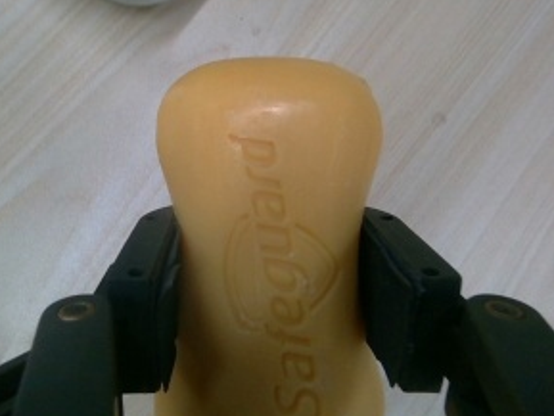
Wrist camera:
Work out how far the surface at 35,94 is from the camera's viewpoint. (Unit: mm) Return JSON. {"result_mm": 149}
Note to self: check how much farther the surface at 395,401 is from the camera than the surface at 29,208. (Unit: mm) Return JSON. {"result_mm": 25}
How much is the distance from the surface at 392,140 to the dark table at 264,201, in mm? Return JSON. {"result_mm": null}
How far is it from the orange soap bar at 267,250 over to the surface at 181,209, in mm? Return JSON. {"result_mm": 21}
